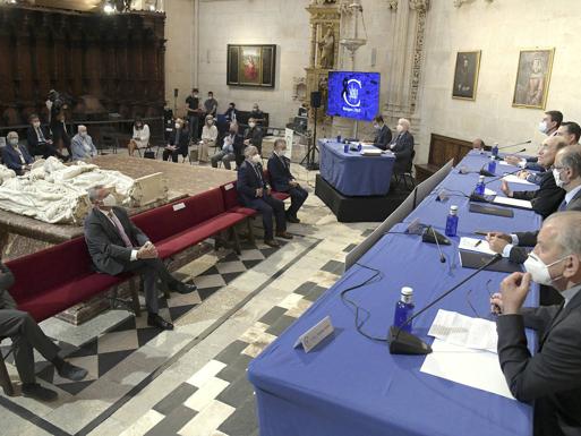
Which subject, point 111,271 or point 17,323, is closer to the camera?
point 17,323

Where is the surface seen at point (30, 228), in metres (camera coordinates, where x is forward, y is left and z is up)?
(5.59, 2.92, -0.11)

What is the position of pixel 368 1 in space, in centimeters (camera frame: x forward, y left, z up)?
(1220, -186, 516)

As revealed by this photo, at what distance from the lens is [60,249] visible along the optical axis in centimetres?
454

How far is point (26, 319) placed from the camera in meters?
3.68

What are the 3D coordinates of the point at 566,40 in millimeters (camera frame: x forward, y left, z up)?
(8518, -4533, 2920)

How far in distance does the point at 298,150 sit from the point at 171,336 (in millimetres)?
9545

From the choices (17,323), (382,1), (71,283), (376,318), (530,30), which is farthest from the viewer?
(382,1)

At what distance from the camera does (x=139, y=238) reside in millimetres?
5138

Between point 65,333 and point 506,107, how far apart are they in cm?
866

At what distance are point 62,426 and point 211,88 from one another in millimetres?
15043

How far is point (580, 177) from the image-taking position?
3710mm

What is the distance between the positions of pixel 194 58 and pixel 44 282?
1428cm

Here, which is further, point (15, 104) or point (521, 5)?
point (15, 104)

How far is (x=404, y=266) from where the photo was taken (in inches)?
139

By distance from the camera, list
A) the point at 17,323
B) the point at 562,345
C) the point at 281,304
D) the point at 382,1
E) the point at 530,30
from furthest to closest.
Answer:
1. the point at 382,1
2. the point at 530,30
3. the point at 281,304
4. the point at 17,323
5. the point at 562,345

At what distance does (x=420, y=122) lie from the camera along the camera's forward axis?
39.4 feet

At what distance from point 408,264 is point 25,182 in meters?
5.10

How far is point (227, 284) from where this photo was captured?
5922 mm

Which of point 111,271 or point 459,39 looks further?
point 459,39

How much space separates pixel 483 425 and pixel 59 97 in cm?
1256

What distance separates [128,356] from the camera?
4.40m

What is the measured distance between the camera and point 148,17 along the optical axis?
14.8 m
